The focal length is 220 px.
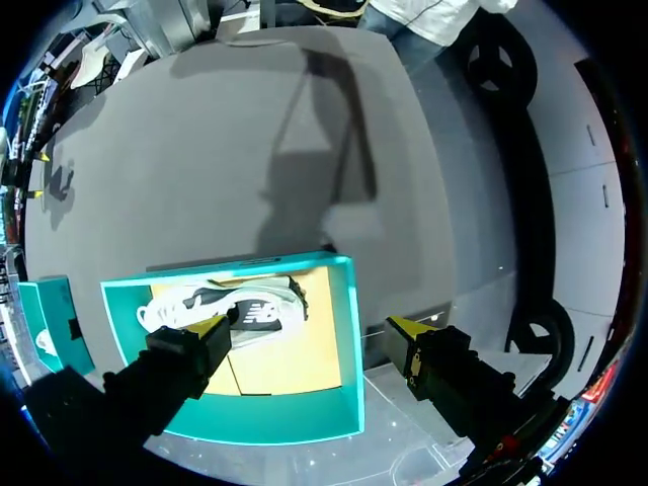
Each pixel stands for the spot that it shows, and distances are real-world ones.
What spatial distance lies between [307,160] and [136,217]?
37.6 cm

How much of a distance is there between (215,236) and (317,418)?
0.375 meters

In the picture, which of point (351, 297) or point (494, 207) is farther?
point (494, 207)

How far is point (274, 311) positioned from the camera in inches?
12.28

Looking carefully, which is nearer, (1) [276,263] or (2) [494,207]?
(1) [276,263]

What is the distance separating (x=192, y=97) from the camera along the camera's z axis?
0.340 meters

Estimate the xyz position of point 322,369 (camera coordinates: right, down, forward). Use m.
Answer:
(0.011, 0.247, 0.367)

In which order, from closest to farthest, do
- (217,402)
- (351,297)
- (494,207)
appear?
1. (351,297)
2. (217,402)
3. (494,207)

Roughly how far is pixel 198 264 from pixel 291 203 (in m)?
0.202

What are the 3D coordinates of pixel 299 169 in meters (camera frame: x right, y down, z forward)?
(-0.032, -0.130, 0.369)

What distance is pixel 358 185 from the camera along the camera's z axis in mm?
382

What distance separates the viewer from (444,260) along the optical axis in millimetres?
406

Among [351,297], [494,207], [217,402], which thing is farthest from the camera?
[494,207]

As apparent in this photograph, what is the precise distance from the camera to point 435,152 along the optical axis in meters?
0.406

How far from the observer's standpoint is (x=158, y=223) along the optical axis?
336mm

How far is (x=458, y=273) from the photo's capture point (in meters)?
0.413

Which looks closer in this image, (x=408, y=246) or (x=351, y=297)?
(x=351, y=297)

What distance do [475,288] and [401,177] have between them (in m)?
0.336

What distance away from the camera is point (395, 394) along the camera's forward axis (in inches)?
15.17

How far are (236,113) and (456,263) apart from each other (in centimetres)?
57.0

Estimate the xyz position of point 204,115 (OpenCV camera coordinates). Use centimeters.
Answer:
(-23.5, -26.4, 34.5)

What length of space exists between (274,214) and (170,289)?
9.85 inches

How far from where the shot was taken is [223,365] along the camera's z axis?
13.55 inches
